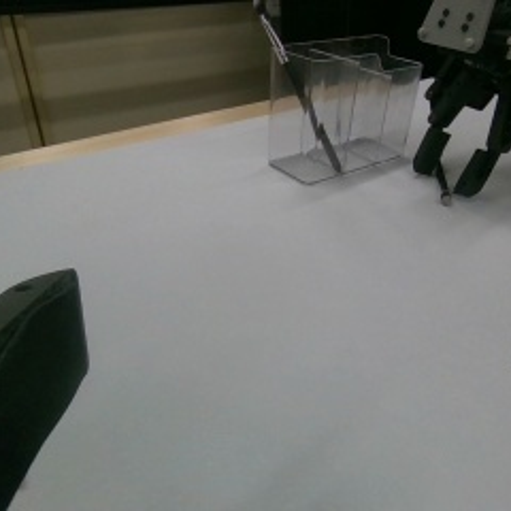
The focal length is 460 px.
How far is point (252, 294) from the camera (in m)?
0.27
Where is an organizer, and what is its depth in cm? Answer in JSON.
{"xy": [356, 81], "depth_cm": 36.2}
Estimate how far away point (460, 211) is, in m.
0.36
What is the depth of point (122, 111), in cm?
154.7
